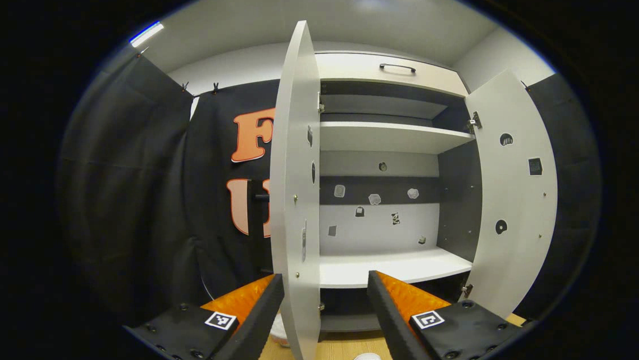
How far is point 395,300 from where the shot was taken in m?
0.085

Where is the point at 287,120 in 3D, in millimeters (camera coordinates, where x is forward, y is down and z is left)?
(160, -64, 31)

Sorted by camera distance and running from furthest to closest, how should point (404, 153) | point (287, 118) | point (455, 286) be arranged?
1. point (404, 153)
2. point (455, 286)
3. point (287, 118)

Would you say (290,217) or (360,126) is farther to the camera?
(360,126)

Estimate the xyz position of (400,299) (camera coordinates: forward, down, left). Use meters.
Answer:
(0.086, 0.088, -0.052)

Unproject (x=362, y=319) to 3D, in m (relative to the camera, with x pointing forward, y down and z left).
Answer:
(0.381, 0.478, -0.125)

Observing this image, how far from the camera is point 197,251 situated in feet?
2.706

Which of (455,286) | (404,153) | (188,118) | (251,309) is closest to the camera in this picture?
(251,309)

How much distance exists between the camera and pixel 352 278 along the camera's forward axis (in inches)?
15.98

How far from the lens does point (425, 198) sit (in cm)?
63.9

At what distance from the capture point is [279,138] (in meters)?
0.159

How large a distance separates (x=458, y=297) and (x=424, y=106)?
775 millimetres

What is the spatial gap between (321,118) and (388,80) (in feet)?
1.054

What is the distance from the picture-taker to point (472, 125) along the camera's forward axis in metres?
0.367

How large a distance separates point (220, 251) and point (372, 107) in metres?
1.140

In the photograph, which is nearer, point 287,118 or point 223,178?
point 287,118

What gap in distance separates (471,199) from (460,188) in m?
0.075

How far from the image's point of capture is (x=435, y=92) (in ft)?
1.363

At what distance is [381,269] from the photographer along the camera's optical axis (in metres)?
0.453

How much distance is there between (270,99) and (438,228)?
109.0 centimetres

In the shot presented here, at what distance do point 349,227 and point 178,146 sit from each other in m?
1.052

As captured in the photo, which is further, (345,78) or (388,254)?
(388,254)

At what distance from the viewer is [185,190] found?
853 mm
